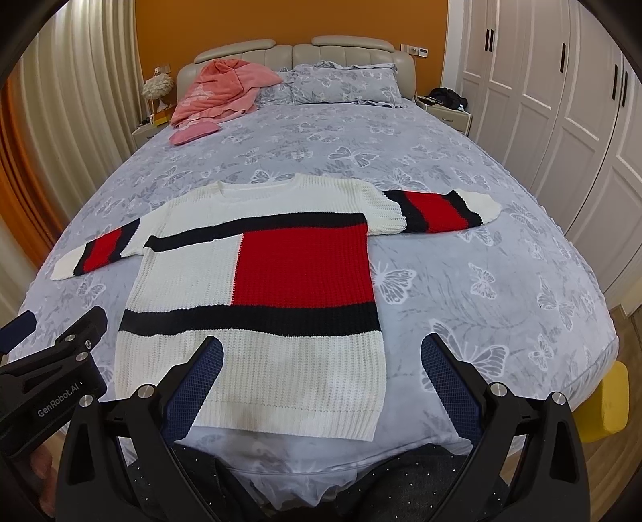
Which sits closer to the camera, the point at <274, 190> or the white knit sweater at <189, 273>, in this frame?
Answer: the white knit sweater at <189, 273>
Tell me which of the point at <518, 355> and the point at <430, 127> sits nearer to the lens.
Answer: the point at <518, 355>
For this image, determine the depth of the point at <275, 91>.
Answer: 1185 millimeters
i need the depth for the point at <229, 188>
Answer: 572 millimeters
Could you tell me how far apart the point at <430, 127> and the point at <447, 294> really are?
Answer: 1004 millimeters
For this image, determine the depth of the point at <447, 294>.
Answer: 365 millimeters
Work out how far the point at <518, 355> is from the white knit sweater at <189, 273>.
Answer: 566 millimeters
